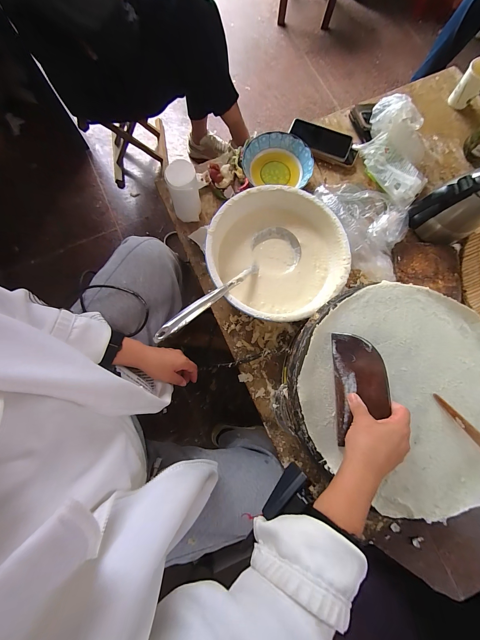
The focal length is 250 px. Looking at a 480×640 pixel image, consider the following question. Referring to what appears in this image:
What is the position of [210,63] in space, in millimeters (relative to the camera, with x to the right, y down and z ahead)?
(-90, -778, 758)

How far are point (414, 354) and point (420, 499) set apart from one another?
0.22m

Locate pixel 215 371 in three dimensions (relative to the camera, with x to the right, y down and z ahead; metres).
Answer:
(-0.099, 0.207, 1.009)

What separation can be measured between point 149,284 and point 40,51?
2.542 ft

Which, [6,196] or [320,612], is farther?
[6,196]

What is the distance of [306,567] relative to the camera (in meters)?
0.24

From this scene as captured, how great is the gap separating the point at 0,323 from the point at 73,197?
120.5 cm

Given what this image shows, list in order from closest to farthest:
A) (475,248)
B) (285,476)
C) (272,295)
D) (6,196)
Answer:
1. (285,476)
2. (272,295)
3. (475,248)
4. (6,196)

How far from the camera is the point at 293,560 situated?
24.9 centimetres

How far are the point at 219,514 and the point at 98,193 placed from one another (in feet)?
4.25

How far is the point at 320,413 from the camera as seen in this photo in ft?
1.34

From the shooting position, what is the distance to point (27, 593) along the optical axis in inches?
5.96

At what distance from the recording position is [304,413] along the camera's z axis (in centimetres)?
40.7

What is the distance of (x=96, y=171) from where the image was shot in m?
1.13

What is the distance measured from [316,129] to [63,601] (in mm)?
900

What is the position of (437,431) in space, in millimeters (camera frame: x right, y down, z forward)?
(311, 177, 402)

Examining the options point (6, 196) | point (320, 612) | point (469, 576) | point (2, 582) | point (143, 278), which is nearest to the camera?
point (2, 582)

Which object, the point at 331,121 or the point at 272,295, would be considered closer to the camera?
the point at 272,295

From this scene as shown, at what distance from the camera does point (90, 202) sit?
112.6cm

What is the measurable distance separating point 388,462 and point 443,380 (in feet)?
0.68

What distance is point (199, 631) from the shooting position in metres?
0.22

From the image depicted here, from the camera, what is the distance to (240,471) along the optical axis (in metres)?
0.50

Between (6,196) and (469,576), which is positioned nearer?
(469,576)
